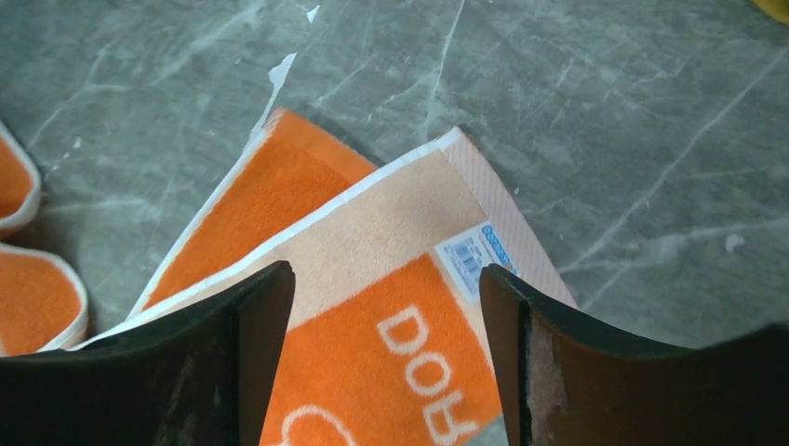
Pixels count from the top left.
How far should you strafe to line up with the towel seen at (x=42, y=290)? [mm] It comes to 212 mm to the left.
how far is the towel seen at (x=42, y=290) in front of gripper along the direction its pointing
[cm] The towel seen at (x=42, y=290): 4.1 cm.
